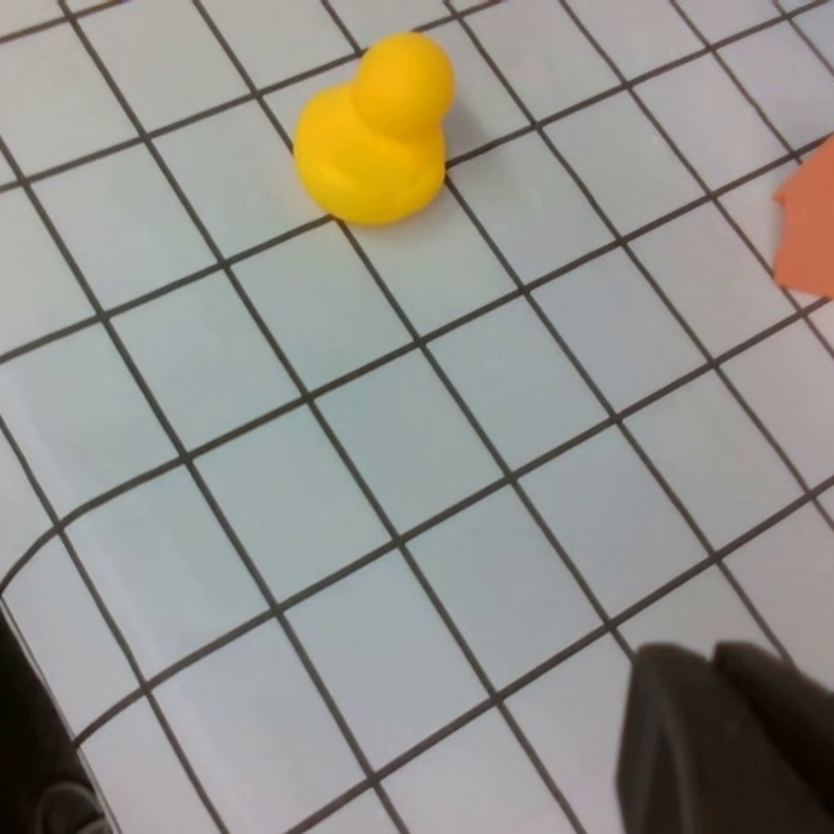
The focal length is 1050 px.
Question: More than 11 centimetres wide: is that true of the yellow duck? Return a boolean.
Answer: false

Question: How far is the yellow duck from where the picture was taken? [centimetres] Spell it out.
Answer: thirty-one centimetres

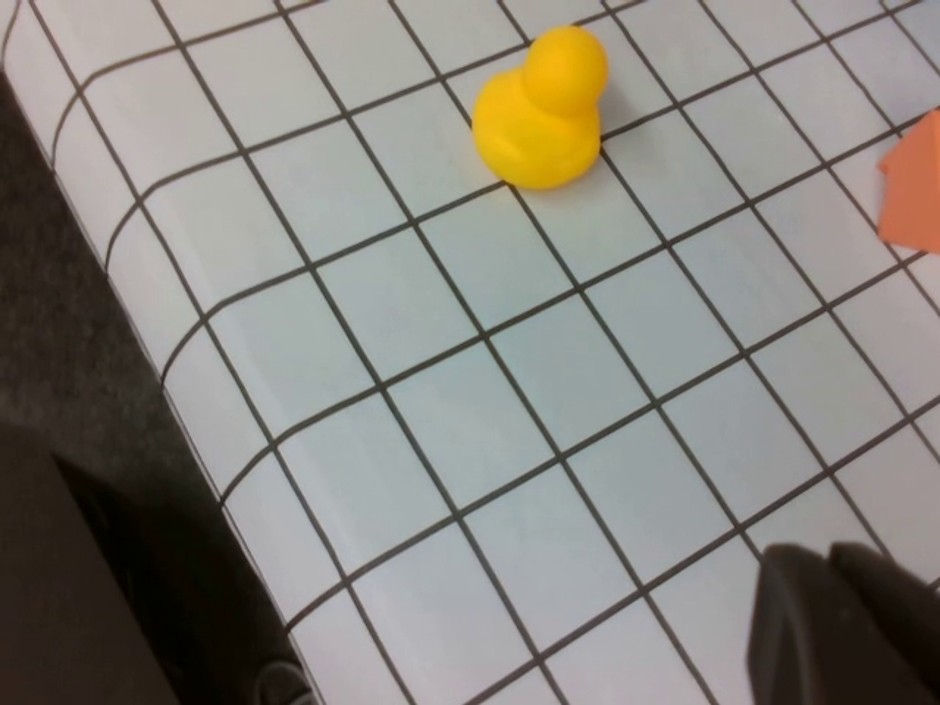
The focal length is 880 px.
Question: More than 2 centimetres wide: is that true of the duck? Return a boolean.
Answer: true

Question: How far is the duck from where the picture was taken? [centimetres] Spell it out.
Answer: thirty-one centimetres

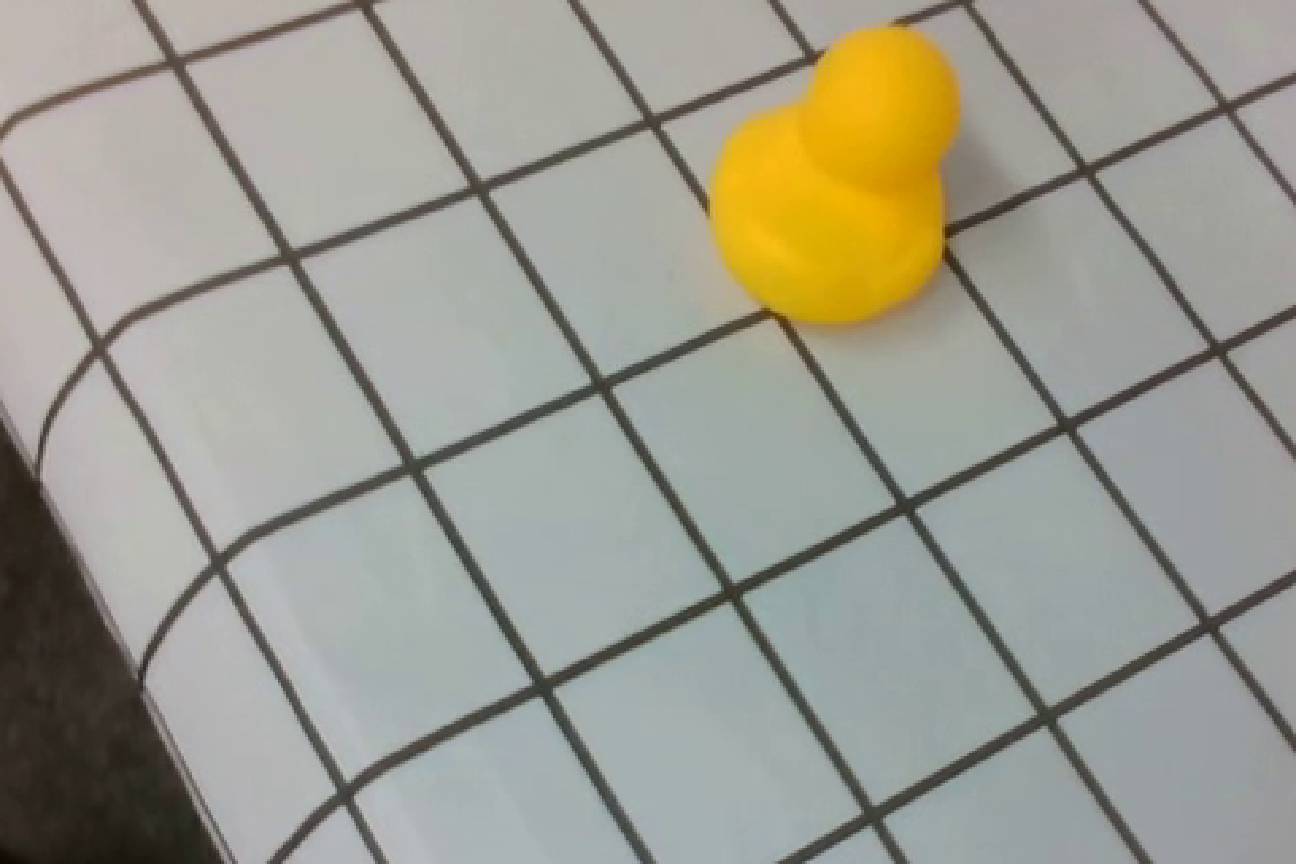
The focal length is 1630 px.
Question: How far is the duck from where the picture was taken? [centimetres] Spell it out.
Answer: thirty-one centimetres

